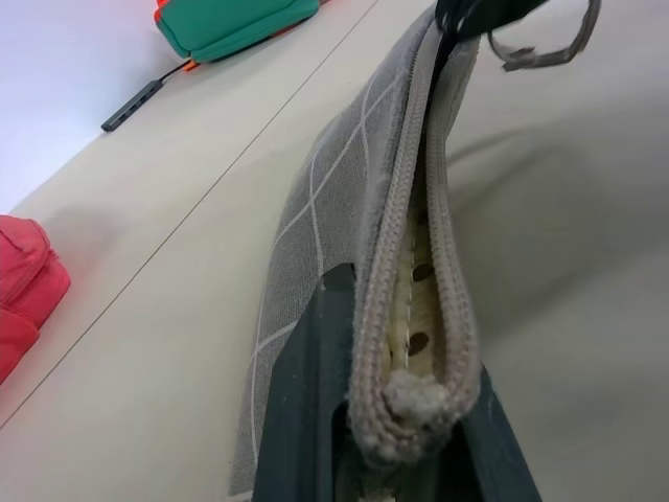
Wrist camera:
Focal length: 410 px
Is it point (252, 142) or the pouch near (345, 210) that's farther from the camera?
Point (252, 142).

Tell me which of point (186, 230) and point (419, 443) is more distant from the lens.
Point (186, 230).

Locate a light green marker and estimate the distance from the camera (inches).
Not in view.

